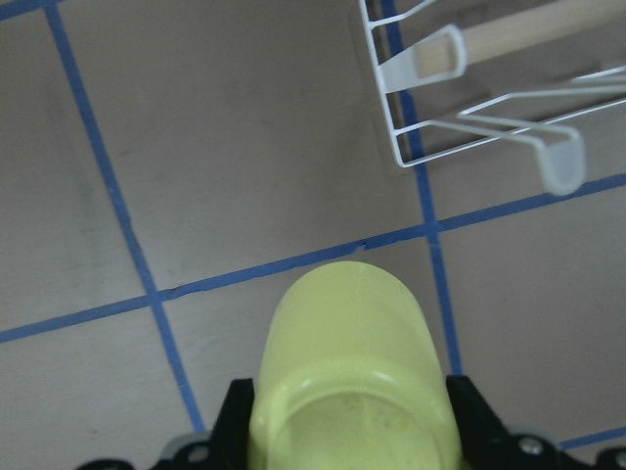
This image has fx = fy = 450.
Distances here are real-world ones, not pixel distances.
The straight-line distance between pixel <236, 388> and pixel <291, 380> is 0.9 in.
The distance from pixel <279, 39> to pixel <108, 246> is 8.4 in.
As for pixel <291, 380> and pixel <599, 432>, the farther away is pixel <599, 432>.
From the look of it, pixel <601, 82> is 14.2 in from the camera.
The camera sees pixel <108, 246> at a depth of 14.6 in.
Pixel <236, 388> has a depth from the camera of 5.7 in.
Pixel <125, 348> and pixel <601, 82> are 17.6 in apart.
